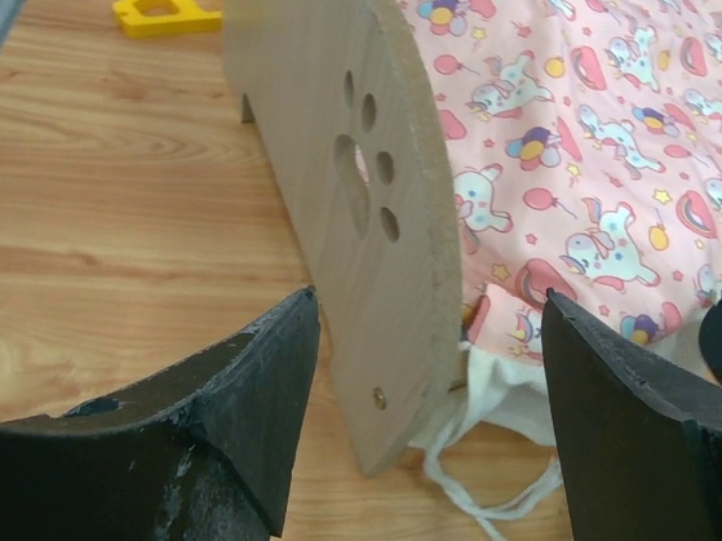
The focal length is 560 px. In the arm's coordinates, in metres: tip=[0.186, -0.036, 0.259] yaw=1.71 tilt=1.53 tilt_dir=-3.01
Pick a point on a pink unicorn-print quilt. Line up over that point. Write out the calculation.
Pink unicorn-print quilt: at (663, 159)
Where the gripper would land: (329, 497)
Offset right in the image ≈ 0.182 m
Offset up in the image ≈ 0.186 m
Image right, in the arm's axes = (cos(yaw), sin(yaw)) = (cos(1.71), sin(1.71)) = (-0.139, 0.990)
Image up, in the arm's axes = (-sin(yaw), cos(yaw)) = (-0.990, -0.139)
Move = offset right * image right + offset up * image up = 0.182 * (-0.139, 0.990) + 0.186 * (-0.990, -0.139) = (-0.209, 0.154) m
New position = tip + move = (0.186, -0.036) + (-0.209, 0.154) = (-0.023, 0.118) m
Length of the move = sqrt((-0.209)^2 + 0.154^2) = 0.260 m
Lined up before the move (within 0.02 m)? 0.260 >= 0.02, so no
